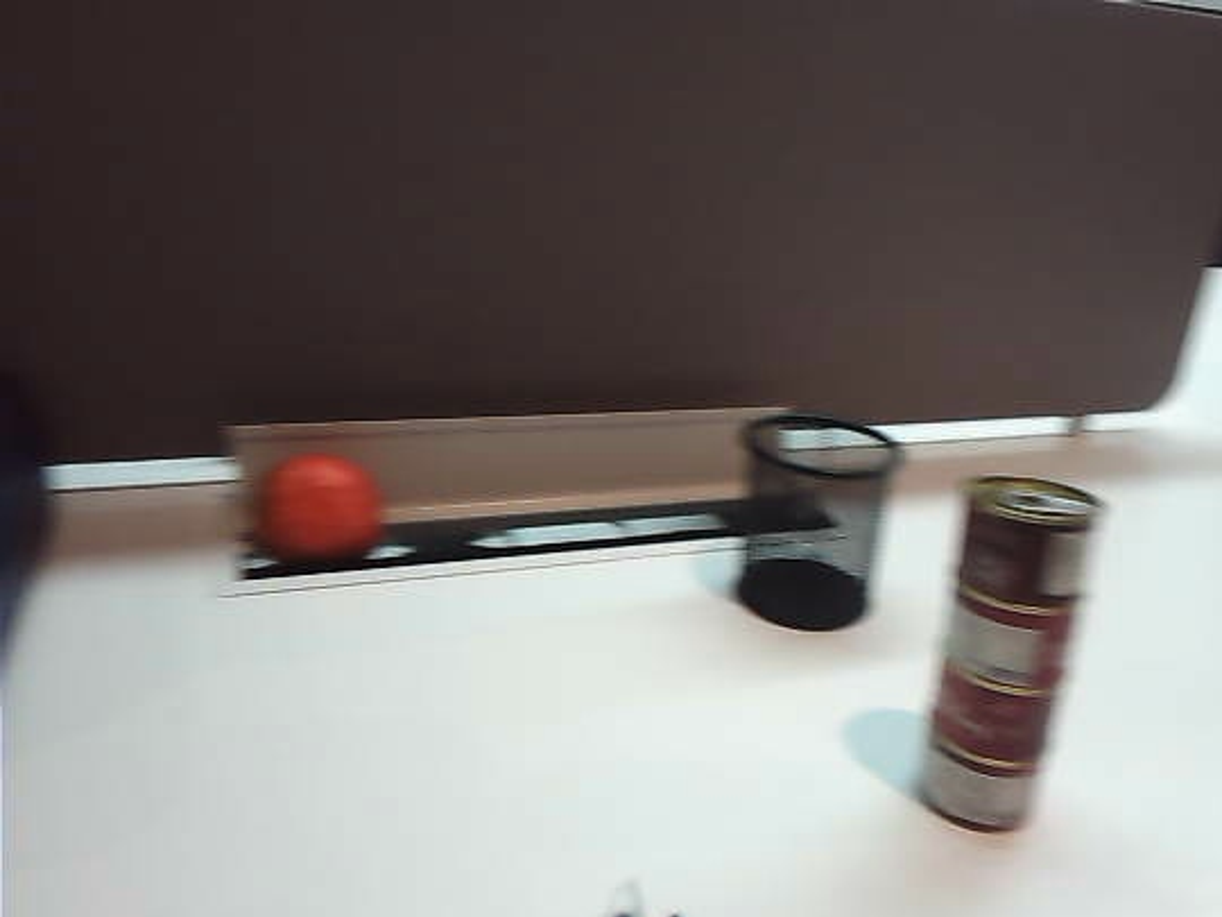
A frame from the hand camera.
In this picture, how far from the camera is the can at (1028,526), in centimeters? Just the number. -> 38.3
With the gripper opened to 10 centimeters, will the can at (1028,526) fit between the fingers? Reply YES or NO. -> YES
